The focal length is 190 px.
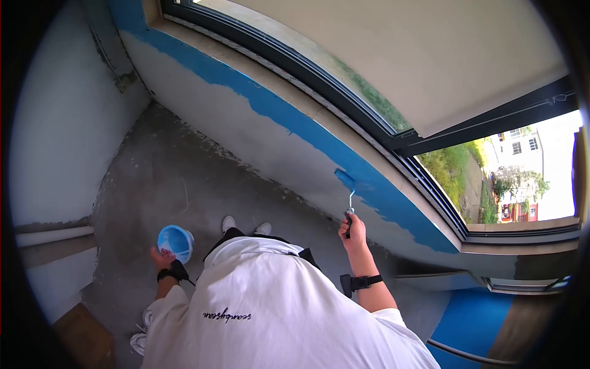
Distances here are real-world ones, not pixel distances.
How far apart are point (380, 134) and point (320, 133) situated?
0.630ft

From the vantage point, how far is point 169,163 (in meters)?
1.208

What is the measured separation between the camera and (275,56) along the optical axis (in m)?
0.460

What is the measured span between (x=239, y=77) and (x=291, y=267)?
527 mm

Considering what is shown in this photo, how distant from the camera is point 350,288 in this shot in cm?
43.6

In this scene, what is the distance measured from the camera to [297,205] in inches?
60.31

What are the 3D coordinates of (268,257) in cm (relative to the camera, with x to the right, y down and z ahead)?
(-6.3, 17.6, 37.6)

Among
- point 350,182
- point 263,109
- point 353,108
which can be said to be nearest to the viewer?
point 353,108

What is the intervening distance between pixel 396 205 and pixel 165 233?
103.4cm

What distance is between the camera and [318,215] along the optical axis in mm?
1553

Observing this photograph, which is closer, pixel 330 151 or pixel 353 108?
pixel 353 108

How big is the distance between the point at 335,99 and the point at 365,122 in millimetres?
116

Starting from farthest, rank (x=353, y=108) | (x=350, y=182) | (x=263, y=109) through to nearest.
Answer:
(x=350, y=182), (x=263, y=109), (x=353, y=108)

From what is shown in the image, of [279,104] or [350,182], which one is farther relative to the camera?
[350,182]

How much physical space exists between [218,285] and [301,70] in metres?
0.542

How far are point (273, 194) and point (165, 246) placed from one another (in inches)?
37.25

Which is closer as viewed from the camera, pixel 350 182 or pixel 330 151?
pixel 330 151

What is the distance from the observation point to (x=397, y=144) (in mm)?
551

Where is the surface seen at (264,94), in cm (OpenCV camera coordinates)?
(-10.0, -24.3, 52.7)

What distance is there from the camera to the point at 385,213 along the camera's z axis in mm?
892

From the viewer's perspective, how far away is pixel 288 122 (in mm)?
620

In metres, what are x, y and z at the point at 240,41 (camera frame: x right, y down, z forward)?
(-0.170, -0.397, 0.441)

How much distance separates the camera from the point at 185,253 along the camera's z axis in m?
0.661
